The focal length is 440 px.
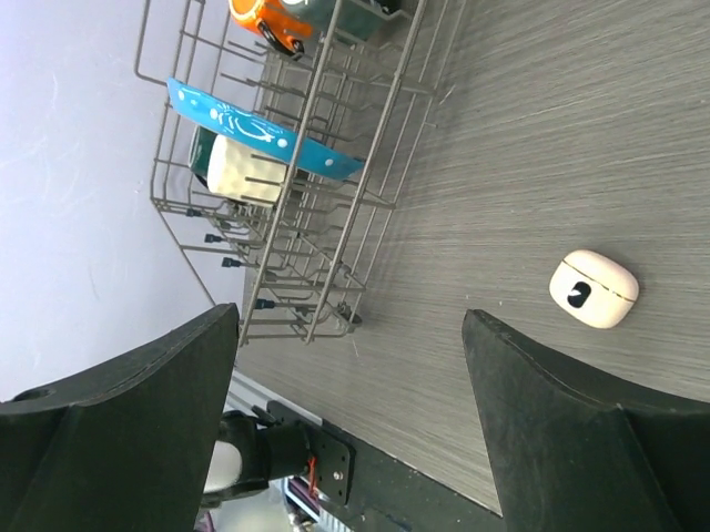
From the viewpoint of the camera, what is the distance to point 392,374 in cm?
45.7

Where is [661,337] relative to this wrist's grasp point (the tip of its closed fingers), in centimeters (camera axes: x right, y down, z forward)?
(19.7, 2.8, 12.4)

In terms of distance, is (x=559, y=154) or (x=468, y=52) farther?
(x=468, y=52)

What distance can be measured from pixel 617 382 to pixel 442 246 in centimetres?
34.0

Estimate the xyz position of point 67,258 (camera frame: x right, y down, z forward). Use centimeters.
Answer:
(-43.8, -1.0, 65.0)

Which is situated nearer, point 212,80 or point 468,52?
point 468,52

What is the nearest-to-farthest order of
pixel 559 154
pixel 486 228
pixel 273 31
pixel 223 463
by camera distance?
pixel 559 154, pixel 486 228, pixel 223 463, pixel 273 31

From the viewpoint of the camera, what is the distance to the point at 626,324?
289 mm

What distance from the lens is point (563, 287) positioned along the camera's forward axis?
0.989 ft

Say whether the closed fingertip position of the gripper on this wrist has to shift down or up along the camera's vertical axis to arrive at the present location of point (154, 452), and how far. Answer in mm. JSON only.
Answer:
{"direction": "down", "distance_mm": 21}

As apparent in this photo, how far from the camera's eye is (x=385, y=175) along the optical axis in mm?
485

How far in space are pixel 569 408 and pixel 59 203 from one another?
751mm

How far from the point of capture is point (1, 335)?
608 mm

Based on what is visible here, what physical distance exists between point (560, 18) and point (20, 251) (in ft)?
2.370

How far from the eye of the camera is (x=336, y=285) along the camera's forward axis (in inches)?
21.12

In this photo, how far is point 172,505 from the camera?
9.8 cm

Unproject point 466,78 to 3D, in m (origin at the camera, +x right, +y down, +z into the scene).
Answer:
(0.104, -0.178, 0.411)

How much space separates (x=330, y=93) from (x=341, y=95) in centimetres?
2.9

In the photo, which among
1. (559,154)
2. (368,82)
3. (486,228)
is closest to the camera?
(559,154)

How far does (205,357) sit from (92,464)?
2.01 inches

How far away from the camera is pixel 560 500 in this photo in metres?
0.080

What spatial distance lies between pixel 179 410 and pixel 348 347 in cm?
42.2

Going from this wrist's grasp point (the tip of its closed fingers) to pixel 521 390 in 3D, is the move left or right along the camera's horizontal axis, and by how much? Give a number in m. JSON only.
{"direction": "right", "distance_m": 0.040}

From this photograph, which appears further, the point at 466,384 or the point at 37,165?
the point at 37,165

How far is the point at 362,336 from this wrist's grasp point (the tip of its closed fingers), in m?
0.355

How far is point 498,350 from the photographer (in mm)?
112

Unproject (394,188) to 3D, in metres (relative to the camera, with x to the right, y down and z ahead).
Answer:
(0.041, -0.084, 0.475)
